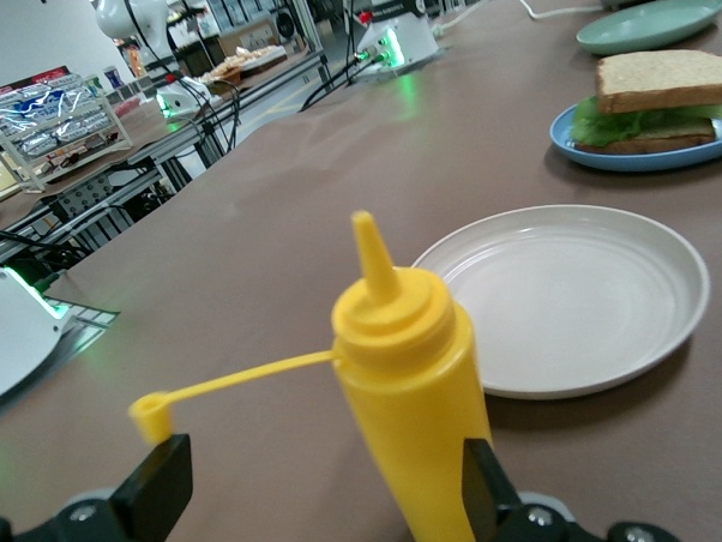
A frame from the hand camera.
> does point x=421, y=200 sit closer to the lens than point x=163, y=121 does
yes
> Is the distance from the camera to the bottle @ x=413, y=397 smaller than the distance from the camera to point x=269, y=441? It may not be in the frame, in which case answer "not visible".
yes
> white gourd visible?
no
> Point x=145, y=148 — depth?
148.7cm
